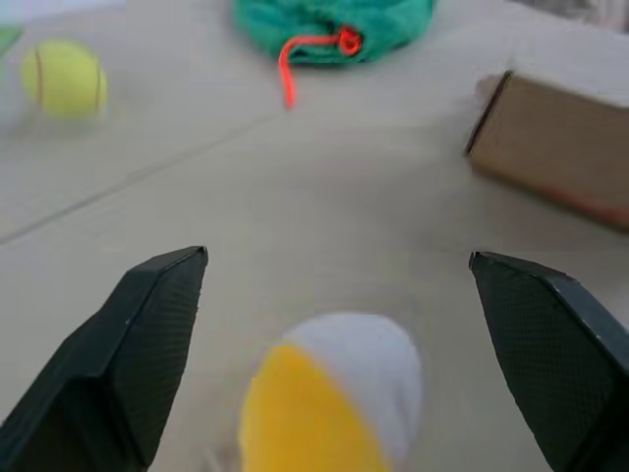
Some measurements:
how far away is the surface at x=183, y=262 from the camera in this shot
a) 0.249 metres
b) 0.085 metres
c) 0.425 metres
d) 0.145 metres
b
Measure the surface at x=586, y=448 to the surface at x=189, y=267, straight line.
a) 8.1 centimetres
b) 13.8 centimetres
a
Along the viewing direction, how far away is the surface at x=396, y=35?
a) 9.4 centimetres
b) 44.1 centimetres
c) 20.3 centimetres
b
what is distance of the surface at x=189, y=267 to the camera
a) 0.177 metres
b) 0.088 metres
b
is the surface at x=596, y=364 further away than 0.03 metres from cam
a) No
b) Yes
b
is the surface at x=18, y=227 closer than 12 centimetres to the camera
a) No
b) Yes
a
